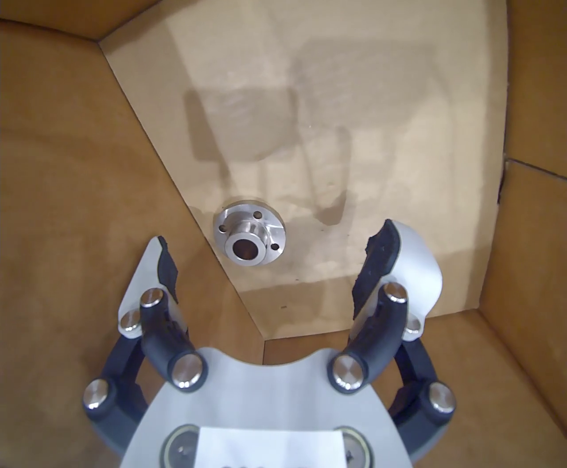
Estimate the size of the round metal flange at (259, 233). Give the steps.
Real span ≈ 5.4 cm
Opposite edges: (214, 233), (285, 233)
Span in the image = 285 − 214 = 71 px
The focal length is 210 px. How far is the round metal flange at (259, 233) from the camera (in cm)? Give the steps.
Distance from the camera = focal length × real span ÷ span in the image = 210 × 5.4 ÷ 71 = 16.0 cm
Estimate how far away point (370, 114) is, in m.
0.12
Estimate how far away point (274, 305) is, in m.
0.21
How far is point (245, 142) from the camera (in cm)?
13.2
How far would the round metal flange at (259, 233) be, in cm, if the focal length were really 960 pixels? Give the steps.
Distance from the camera = focal length × real span ÷ span in the image = 960 × 5.4 ÷ 71 = 73.0 cm
